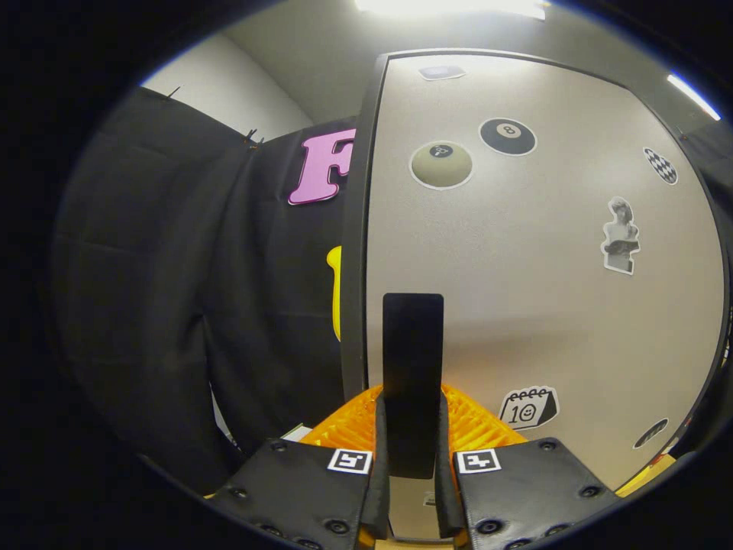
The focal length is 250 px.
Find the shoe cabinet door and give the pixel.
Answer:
(533, 305)

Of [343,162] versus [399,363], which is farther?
[343,162]

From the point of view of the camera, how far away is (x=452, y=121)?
0.149 m

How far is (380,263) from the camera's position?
15.2cm

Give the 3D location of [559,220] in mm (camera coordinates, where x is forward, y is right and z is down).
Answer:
(117, 116, -41)

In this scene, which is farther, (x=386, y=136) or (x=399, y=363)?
(x=386, y=136)

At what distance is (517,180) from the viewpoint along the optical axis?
0.129 m

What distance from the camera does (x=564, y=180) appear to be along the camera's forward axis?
117mm

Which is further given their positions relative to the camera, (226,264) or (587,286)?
(226,264)

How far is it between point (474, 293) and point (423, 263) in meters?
0.036

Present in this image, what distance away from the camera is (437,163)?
14.8 cm

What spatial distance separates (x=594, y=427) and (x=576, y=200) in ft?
0.620

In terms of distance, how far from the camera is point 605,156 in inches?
4.02

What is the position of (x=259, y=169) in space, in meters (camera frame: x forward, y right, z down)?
(0.865, -0.452, -0.482)

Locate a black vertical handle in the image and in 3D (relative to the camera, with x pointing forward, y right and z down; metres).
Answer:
(412, 344), at (0.108, 0.020, 0.036)

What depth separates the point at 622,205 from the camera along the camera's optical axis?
0.097 m

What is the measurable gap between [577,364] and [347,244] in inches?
6.71

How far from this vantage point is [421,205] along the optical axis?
148mm

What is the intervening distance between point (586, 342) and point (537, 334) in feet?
0.117
